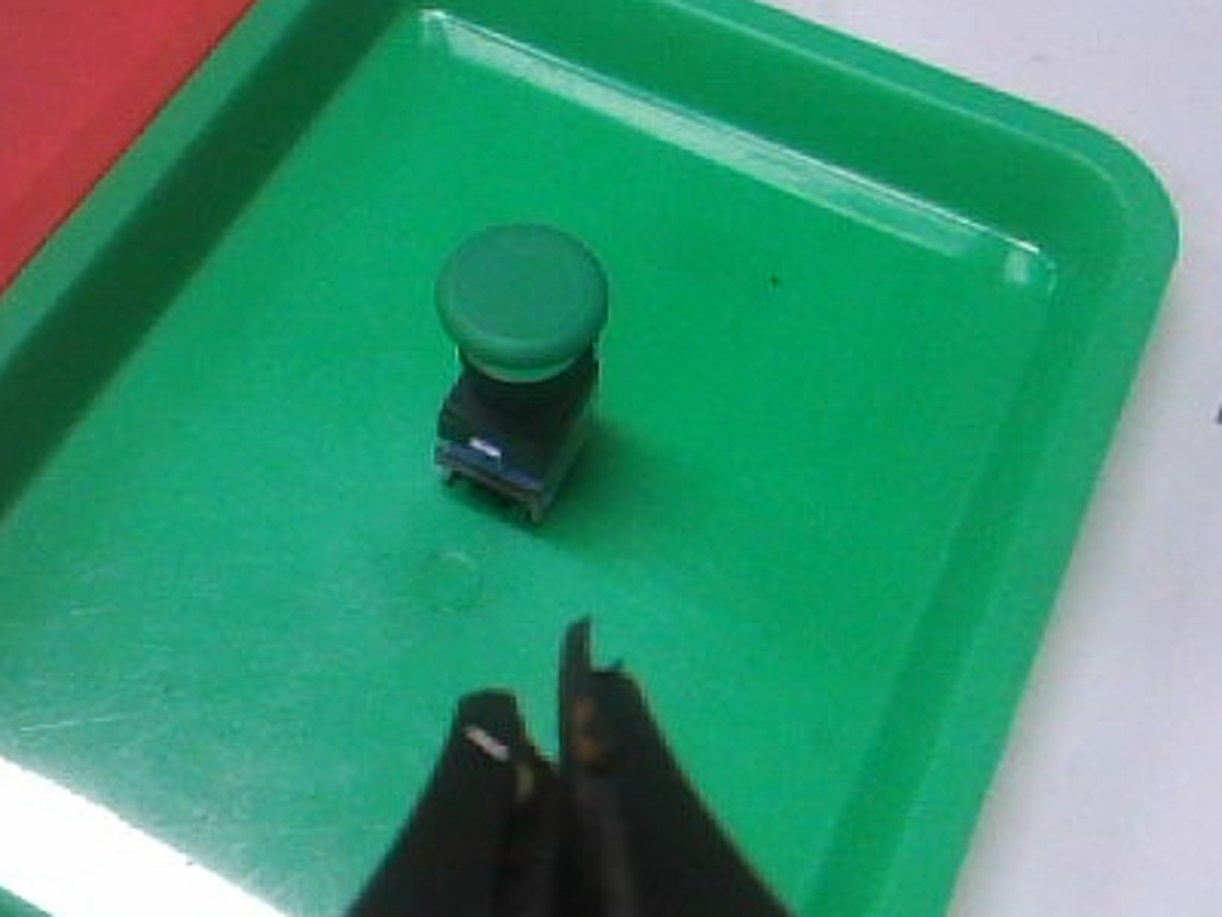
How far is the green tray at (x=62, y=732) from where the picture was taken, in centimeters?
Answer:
That's 34.6 centimeters.
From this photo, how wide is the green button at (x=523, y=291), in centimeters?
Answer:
The green button at (x=523, y=291): about 3.7 centimeters.
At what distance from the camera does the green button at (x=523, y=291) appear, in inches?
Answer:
Depth: 12.8 inches.
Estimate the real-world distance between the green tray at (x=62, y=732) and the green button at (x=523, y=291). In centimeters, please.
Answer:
They're about 14.7 centimeters apart.
